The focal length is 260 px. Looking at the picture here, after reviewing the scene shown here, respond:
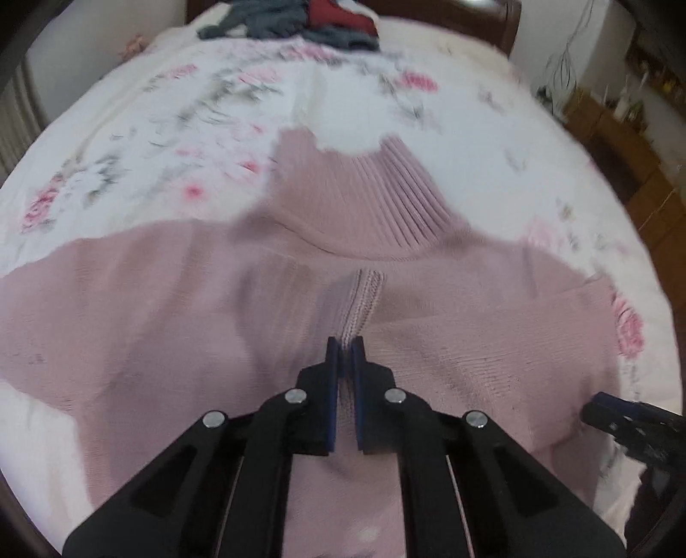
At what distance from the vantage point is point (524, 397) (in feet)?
0.520

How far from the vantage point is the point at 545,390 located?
0.528 ft

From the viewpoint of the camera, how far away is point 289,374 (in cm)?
15.2

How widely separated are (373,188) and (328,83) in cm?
29.5

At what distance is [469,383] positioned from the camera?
0.162 metres

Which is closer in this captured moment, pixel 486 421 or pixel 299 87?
pixel 486 421

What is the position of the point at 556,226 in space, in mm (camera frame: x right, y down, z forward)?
(283, -74, 266)

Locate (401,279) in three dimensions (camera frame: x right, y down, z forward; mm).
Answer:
(43, -2, 198)

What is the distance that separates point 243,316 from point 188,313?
0.138 ft

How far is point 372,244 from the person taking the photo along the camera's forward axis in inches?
8.25

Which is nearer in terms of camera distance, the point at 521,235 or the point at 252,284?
the point at 252,284

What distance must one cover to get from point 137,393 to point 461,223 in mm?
297

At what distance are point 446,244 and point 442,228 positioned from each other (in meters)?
0.014

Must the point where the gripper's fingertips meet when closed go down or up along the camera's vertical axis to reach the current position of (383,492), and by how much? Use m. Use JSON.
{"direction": "down", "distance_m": 0.096}

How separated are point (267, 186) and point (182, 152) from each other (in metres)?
0.132

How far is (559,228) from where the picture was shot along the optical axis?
0.872 feet

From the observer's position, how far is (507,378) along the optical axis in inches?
6.50

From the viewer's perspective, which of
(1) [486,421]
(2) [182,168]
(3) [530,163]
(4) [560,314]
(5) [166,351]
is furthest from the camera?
(3) [530,163]

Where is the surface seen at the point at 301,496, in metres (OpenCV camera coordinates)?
(-0.027, 0.130, 0.119)

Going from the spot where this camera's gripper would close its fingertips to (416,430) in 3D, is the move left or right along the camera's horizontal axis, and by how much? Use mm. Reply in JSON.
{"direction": "right", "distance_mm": 19}

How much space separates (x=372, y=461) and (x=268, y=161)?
11.12 inches

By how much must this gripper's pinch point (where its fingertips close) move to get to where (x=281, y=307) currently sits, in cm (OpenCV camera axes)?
(-4.3, -1.8, 4.1)

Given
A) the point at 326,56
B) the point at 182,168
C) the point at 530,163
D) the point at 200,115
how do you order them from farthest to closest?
the point at 326,56
the point at 530,163
the point at 200,115
the point at 182,168

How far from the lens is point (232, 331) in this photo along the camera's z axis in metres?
0.161

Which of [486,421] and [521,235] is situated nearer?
[486,421]

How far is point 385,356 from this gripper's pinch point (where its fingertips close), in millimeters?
49

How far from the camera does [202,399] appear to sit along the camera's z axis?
136 mm
